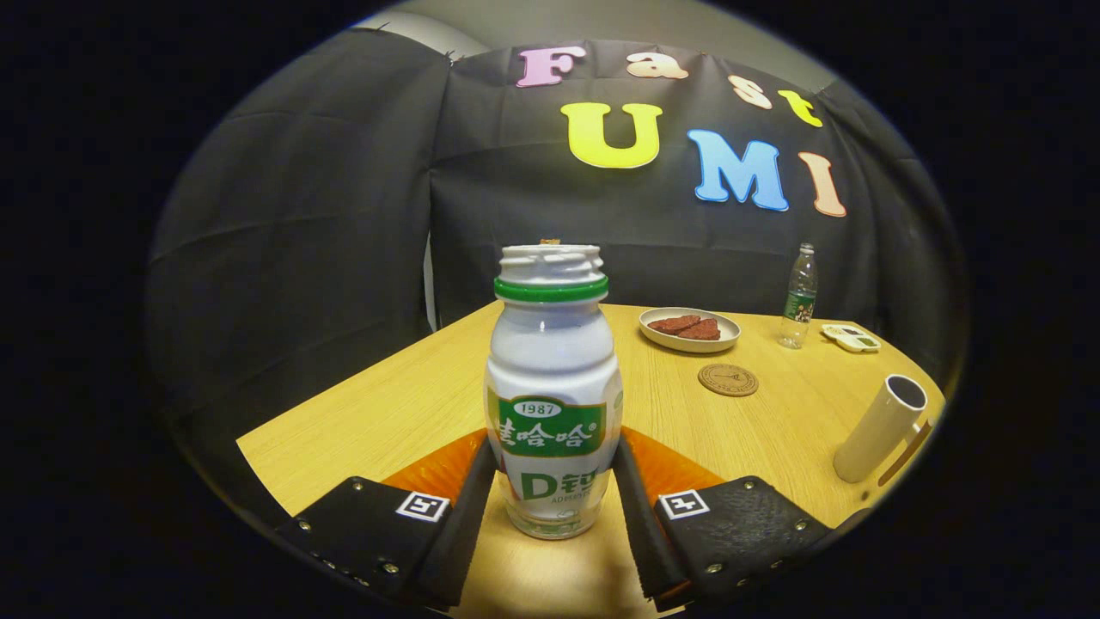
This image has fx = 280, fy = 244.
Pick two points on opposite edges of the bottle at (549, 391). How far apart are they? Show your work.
Physical size: about 5.0 cm
Edge pixels: (485, 395), (622, 387)
Size in pixels = sqrt((622 - 485)^2 + (395 - 387)^2) = 137 px
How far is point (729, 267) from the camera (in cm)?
68.1
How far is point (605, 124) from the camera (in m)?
0.615
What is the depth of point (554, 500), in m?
0.102
